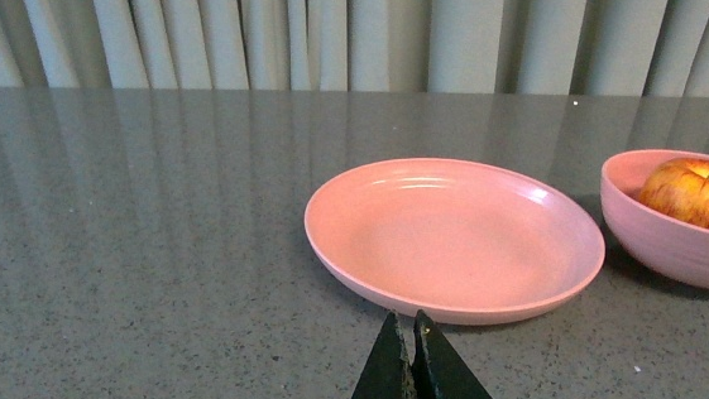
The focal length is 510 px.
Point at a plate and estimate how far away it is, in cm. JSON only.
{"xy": [461, 241], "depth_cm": 35.3}
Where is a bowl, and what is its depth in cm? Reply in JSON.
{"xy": [703, 258], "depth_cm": 28.0}
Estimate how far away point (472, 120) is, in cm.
61.8
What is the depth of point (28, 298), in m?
0.300
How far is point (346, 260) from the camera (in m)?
0.326
